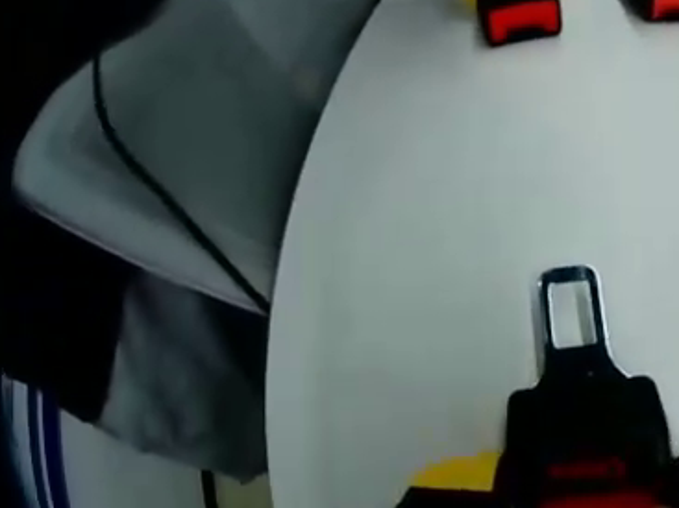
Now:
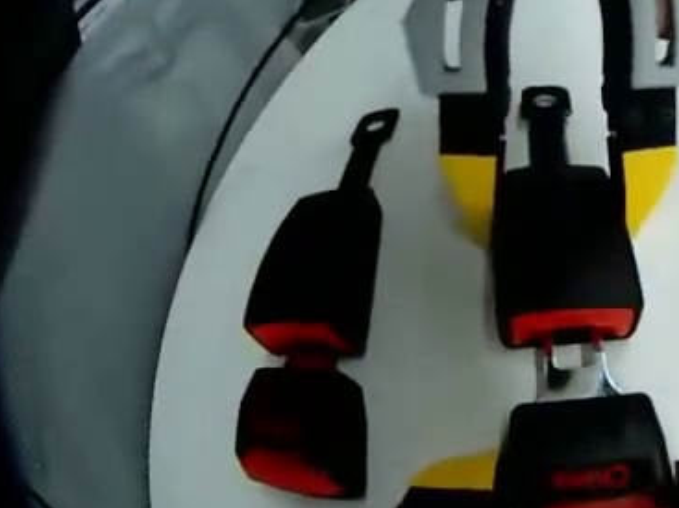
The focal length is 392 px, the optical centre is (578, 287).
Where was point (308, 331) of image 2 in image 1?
[530, 6]
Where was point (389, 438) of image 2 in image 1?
[582, 63]
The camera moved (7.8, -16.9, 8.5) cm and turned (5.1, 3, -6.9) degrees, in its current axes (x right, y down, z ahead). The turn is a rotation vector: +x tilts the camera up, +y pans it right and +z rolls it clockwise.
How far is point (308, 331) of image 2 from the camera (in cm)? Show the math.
Match in image 1: (530, 6)
Lens distortion: too large to triangulate
Depth: about 11.6 cm
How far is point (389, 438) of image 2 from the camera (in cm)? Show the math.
Match in image 1: (582, 63)
Lens distortion: too large to triangulate
Depth: about 12.8 cm
